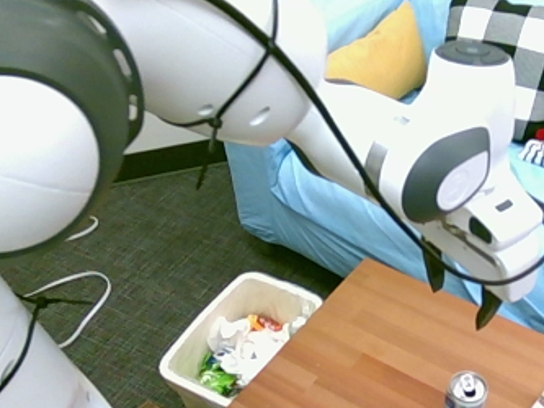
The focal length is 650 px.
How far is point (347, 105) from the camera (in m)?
0.604
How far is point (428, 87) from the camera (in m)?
0.577
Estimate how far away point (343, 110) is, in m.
0.602
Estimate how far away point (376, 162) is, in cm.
57.5
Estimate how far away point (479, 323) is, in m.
0.804
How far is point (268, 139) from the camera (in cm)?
40.9
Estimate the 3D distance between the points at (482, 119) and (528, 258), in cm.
16.3
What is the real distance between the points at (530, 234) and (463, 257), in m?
0.094
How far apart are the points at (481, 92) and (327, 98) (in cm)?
13.9
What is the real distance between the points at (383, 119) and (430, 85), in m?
0.051
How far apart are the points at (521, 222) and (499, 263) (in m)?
0.056
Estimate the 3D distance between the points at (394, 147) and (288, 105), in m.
0.192
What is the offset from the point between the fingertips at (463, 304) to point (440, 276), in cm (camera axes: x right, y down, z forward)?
-2.9, -3.6, 0.6
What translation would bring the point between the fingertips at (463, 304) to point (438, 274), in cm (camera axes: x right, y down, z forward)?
-3.2, -3.8, 0.2
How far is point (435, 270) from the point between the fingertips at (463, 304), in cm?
5.8
